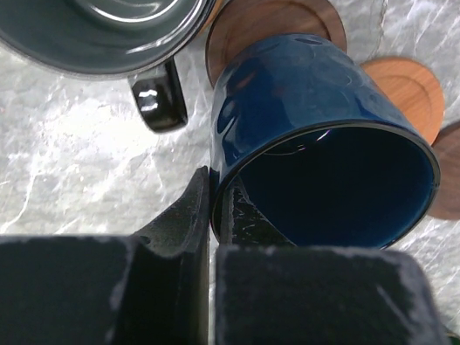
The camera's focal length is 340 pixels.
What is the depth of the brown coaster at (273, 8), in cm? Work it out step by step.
True size ≈ 8.0 cm
Edge pixels: (206, 42), (334, 9)
Size in pixels = √((334 - 206)² + (42 - 9)²) = 132 px
Distance from the camera = focal length · true size / size in pixels = 340 · 8.0 / 132 = 20.6 cm
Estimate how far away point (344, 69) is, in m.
0.141
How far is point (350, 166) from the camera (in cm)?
18.5
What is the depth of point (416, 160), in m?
0.137
